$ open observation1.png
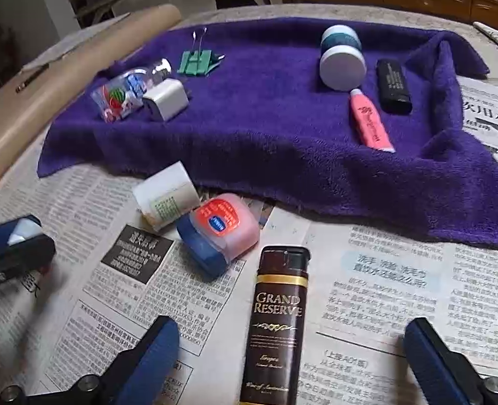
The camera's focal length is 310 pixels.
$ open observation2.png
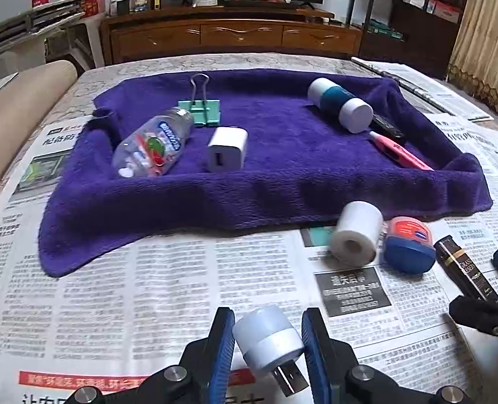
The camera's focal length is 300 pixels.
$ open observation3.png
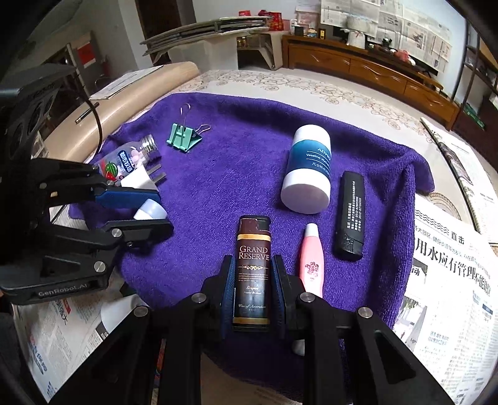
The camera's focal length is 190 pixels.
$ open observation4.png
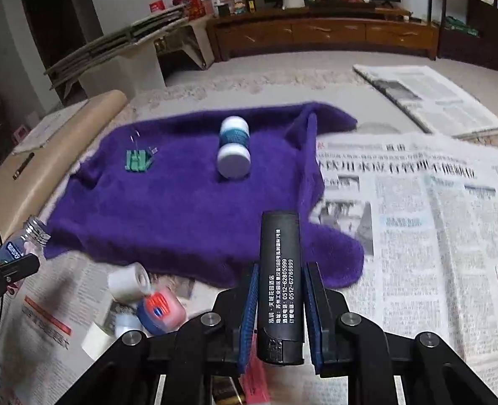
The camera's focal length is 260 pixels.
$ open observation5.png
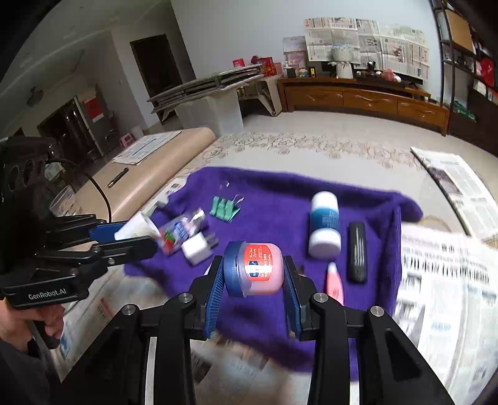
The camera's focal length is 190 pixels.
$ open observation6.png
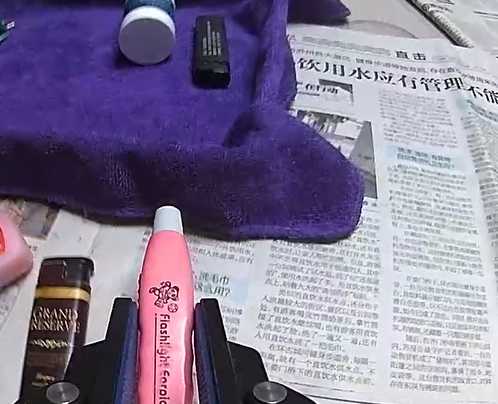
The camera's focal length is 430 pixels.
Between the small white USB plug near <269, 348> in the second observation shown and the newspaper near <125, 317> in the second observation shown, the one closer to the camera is the small white USB plug.
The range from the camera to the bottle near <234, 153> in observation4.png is 10.3 inches.
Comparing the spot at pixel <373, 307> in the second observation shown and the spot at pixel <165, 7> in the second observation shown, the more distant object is the spot at pixel <165, 7> in the second observation shown.
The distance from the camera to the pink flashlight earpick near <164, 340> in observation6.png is 4.5 inches.
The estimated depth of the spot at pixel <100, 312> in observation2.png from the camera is 5.8 inches.
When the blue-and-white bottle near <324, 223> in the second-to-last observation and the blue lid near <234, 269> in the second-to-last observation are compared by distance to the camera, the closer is the blue lid.
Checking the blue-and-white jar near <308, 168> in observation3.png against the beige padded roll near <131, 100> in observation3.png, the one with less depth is the blue-and-white jar.
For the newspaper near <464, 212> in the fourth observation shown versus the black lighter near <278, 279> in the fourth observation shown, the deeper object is the newspaper.
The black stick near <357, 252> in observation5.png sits 7.3 inches from the camera.
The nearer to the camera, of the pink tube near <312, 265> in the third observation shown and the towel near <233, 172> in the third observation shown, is the pink tube.
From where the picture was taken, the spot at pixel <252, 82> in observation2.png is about 13.4 inches away.
